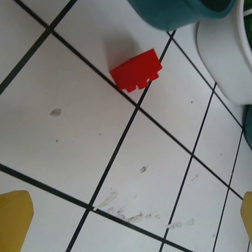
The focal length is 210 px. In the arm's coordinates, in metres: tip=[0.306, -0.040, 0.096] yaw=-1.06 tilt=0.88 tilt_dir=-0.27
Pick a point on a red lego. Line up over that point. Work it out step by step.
Red lego: pixel (136, 70)
Where the gripper would land: (62, 179)
Gap right in the image ≈ 0.044 m
Gap up in the image ≈ 0.084 m
Image right, in the arm's axes = (cos(yaw), sin(yaw)) = (cos(-1.06), sin(-1.06)) = (0.489, -0.872)
Image up, in the arm's axes = (-sin(yaw), cos(yaw)) = (0.872, 0.489)
Move = gap right × image right + gap up × image up = 0.044 × (0.489, -0.872) + 0.084 × (0.872, 0.489) = (0.095, 0.003) m
Goal = tip + move = (0.306, -0.040) + (0.095, 0.003) = (0.401, -0.037) m
Length of the move = √(0.095² + 0.003²) = 0.095 m
Lined up before the move (within 0.02 m)? 0.095 ≥ 0.02, so no
